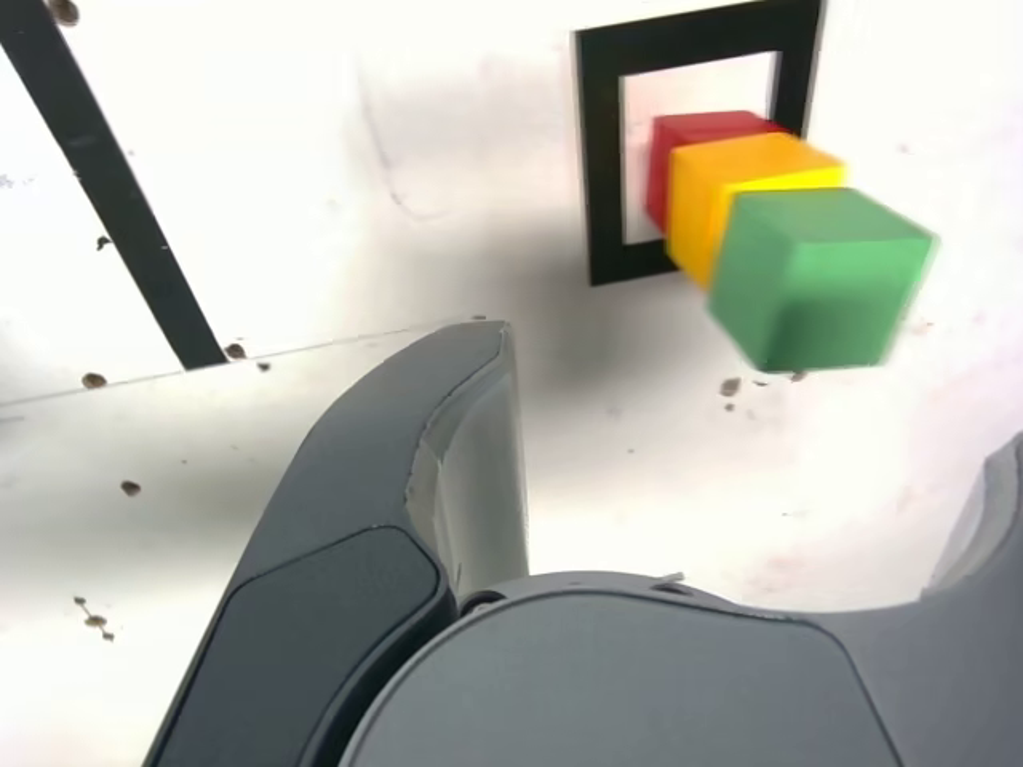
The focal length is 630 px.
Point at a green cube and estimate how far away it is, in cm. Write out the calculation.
Position in the image: (819, 272)
Edges: (720, 257), (907, 305)
Span in pixels = √((907 - 720)² + (305 - 257)²) = 193 px
Actual span ≈ 5.2 cm
Depth = focal length × actual span / span in pixels = 630 × 5.2 / 193 = 17.0 cm
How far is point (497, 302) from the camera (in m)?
0.29
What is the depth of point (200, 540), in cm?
34.7
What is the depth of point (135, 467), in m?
0.31
